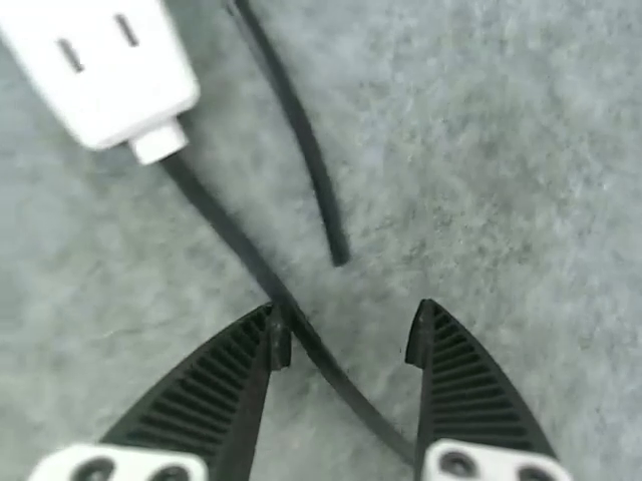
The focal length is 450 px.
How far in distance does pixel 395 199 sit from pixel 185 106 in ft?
0.21

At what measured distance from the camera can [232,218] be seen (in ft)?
0.40

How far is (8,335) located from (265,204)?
0.07 metres

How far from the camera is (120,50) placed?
9.2cm

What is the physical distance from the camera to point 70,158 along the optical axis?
0.11 meters

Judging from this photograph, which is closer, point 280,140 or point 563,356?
point 280,140

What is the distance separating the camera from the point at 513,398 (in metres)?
0.09

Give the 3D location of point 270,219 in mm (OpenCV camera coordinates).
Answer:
(-17, -6, 126)

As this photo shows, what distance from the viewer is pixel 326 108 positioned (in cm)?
12.6

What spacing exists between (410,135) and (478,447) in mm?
88

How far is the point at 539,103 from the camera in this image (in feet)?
0.48

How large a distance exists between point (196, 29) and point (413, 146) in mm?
67

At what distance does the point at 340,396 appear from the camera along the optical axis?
0.14m

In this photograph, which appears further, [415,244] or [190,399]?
[415,244]

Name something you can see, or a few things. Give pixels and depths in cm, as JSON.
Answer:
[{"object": "socket block", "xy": [104, 70], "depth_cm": 9.2}]

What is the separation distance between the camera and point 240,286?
0.415ft

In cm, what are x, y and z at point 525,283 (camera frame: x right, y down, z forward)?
(6.6, 1.4, 15.5)

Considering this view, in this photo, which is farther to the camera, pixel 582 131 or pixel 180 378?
pixel 582 131
